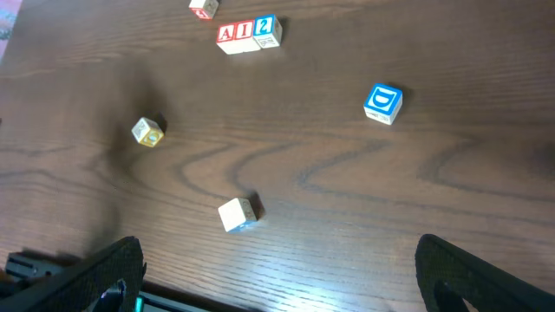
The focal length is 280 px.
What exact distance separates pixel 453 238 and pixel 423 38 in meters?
0.22

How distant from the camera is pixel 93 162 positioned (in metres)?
0.51

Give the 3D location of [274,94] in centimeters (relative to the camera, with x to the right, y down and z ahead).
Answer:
(-0.1, -8.1, 37.9)

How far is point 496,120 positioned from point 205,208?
1.134 feet

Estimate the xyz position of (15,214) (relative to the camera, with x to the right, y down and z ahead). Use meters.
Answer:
(-0.533, 0.122, 0.572)

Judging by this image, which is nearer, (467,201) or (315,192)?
(467,201)

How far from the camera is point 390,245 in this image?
0.28m

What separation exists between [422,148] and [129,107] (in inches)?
18.44

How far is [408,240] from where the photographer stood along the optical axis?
0.28 m

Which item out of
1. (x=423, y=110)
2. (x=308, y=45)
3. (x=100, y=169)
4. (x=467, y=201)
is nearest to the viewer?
(x=467, y=201)

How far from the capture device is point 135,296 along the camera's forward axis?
3.61 inches

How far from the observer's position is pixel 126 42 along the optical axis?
551 mm

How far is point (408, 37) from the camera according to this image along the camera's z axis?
1.057ft

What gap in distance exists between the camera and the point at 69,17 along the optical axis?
667mm

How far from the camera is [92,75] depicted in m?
0.57

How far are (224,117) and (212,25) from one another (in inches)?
6.68

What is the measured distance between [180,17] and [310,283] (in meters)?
0.48

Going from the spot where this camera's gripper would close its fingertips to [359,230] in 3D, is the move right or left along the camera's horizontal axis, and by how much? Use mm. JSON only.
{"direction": "right", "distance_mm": 89}

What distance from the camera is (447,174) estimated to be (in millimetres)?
275

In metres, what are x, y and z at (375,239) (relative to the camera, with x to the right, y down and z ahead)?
(0.104, 0.087, 0.288)

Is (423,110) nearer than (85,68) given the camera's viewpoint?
Yes

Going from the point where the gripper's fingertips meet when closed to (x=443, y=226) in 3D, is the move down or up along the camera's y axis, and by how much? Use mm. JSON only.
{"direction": "down", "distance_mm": 34}

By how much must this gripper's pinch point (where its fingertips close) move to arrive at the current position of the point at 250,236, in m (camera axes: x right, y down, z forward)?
(-0.030, 0.065, 0.251)

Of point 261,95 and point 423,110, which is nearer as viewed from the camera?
point 423,110

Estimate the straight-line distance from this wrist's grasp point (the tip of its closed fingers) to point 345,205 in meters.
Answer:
0.23

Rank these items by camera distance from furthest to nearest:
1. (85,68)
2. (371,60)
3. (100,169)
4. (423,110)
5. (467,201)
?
(85,68), (100,169), (371,60), (423,110), (467,201)

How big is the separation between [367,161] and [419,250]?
224mm
